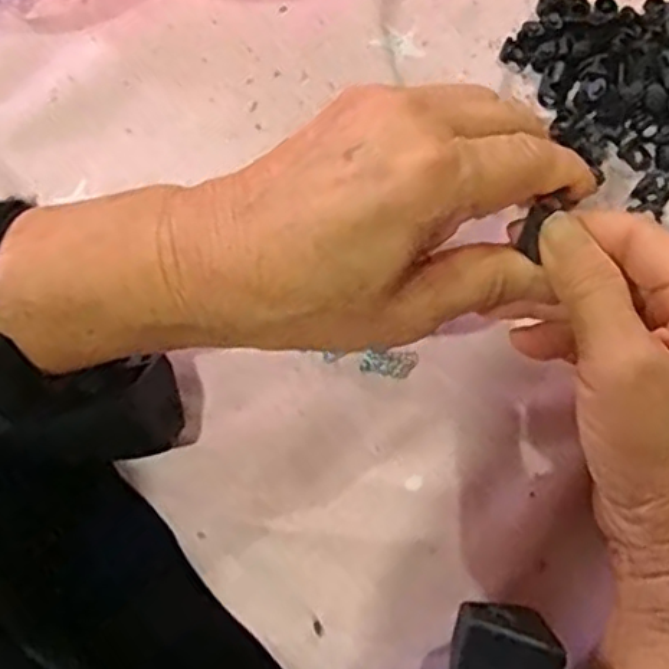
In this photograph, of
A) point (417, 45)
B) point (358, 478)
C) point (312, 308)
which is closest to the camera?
point (312, 308)

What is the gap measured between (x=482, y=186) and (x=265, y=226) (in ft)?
0.214

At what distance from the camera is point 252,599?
12.52 inches

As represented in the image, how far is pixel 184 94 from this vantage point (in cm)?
35.4

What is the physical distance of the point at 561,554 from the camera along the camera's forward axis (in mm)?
299

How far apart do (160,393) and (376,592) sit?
10.3 centimetres

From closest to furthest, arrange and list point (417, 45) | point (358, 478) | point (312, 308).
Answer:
point (312, 308)
point (358, 478)
point (417, 45)

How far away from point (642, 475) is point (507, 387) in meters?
0.084

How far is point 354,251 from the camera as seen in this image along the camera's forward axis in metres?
0.235

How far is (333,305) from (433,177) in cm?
4.9

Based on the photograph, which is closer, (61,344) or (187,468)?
(61,344)

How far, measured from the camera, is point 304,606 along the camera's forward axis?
0.310 meters

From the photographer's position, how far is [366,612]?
305 mm

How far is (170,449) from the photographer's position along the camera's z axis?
32.3 centimetres

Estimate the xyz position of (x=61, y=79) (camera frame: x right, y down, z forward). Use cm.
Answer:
(-12.0, -11.3, 35.6)

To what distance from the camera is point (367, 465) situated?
31.4 cm

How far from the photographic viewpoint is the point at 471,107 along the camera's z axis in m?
0.251

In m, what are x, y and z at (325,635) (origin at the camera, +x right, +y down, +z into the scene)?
(-0.001, 0.101, 0.306)

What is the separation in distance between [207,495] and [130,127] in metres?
0.158

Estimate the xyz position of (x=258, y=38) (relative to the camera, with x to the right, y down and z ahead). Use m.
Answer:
(-0.035, -0.137, 0.362)

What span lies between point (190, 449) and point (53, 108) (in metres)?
0.159

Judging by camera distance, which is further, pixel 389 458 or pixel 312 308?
pixel 389 458
